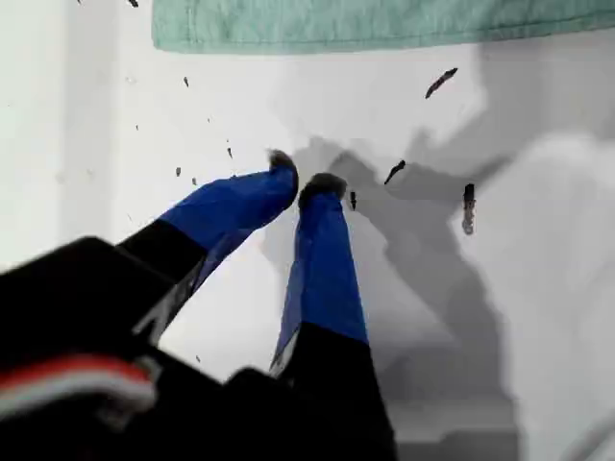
Compute the depth of the spot at pixel [519, 146] in camera coordinates. A rough figure will do. Write numbers in words. One hundred forty-seven millimetres
Compute the depth of the spot at pixel [548, 354] in camera coordinates. A rough figure will do. Write numbers in words. One hundred sixty-three millimetres
Compute the depth of the spot at pixel [571, 164] in camera coordinates. A rough figure will do. Write numbers in words. One hundred forty-one millimetres
Compute the depth of the spot at pixel [527, 58] in camera coordinates. A rough figure will do. Write numbers in words. One hundred forty millimetres
Compute the depth of the spot at pixel [586, 194] in camera coordinates. A rough figure will do. Write numbers in words. One hundred forty-one millimetres
